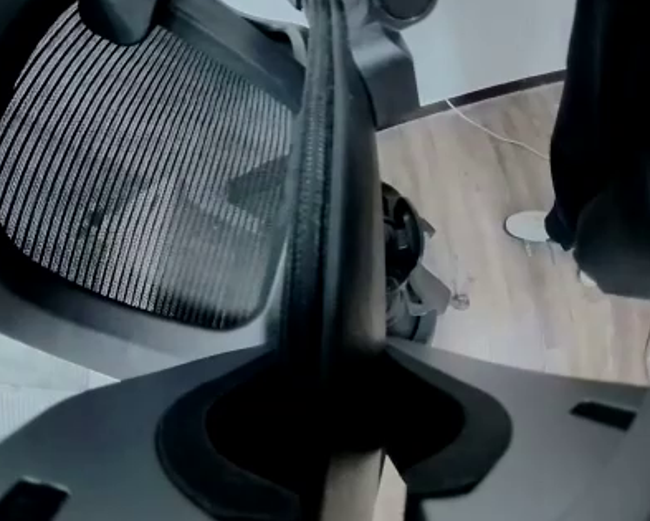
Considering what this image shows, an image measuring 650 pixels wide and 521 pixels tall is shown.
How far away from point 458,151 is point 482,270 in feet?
1.896

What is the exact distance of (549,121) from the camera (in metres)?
0.803

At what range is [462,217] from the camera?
982mm

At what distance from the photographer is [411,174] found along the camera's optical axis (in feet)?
3.735

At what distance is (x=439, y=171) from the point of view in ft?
3.497

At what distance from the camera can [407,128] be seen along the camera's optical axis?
1195 millimetres

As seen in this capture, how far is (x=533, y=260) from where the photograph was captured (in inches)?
31.76

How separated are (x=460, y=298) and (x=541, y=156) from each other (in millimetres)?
734

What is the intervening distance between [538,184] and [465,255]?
452 millimetres

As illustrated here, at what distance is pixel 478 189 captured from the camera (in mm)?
960

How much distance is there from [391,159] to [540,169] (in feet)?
2.353

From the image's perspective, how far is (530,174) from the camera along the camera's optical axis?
2.777 ft

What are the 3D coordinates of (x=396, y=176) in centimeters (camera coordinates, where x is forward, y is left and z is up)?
(117.7, -36.0, 42.2)

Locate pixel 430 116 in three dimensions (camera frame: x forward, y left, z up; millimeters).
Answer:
(1133, -570, 761)

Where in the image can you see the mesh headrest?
(133, 189)
